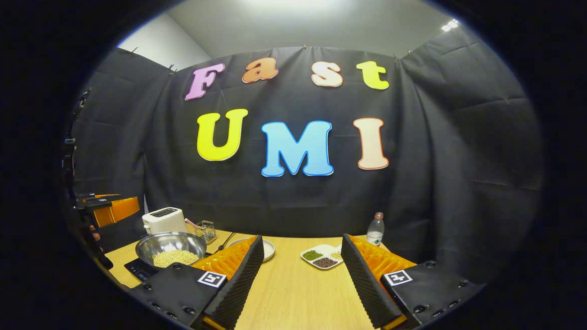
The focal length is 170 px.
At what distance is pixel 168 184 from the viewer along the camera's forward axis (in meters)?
0.799

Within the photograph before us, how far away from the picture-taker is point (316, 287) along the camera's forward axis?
347 mm

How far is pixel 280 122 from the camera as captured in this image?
80.7cm

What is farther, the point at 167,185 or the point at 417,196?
the point at 167,185

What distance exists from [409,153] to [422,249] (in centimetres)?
66.4

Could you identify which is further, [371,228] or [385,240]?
[385,240]

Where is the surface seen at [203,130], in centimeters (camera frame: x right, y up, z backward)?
(-52.6, 23.4, -82.3)

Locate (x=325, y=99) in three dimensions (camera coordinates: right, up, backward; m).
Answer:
(0.167, 0.402, -0.791)

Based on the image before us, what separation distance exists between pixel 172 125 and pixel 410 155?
144.1 centimetres

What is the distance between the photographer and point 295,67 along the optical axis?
818mm

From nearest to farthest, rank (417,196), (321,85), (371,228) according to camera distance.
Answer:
(371,228), (417,196), (321,85)

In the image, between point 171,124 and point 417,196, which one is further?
point 171,124

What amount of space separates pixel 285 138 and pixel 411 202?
77.5 cm

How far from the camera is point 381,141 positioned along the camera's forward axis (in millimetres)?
751

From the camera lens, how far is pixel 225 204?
822 millimetres

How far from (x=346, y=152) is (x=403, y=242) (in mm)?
685

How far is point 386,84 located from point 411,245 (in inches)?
43.86

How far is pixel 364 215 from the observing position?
2.439ft

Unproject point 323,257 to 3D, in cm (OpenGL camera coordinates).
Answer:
(11.0, -40.0, -51.4)

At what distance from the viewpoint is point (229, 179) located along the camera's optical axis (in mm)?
824

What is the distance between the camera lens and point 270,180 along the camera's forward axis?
2.645 ft

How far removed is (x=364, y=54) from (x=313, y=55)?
14.60 inches

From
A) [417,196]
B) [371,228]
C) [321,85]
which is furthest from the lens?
[321,85]
